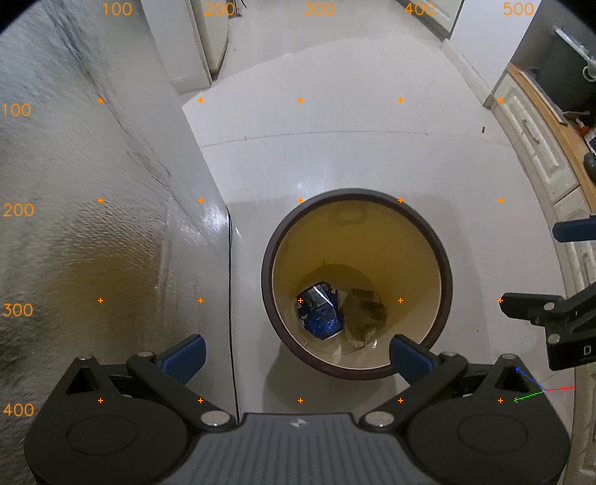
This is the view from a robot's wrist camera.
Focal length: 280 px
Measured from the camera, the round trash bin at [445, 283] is 13.3 inches away.
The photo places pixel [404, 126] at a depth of 29.3 inches.
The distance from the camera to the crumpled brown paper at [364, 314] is 22.8 inches.
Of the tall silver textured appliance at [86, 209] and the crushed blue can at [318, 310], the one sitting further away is the crushed blue can.
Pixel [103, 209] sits 5.9 inches from the camera.
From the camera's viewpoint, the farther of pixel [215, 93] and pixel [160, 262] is pixel [215, 93].
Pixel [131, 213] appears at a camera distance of 7.4 inches.
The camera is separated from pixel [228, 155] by 27.8 inches.
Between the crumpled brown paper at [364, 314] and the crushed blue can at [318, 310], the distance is 4.3 inches.
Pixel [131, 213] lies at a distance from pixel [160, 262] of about 2.6 inches.
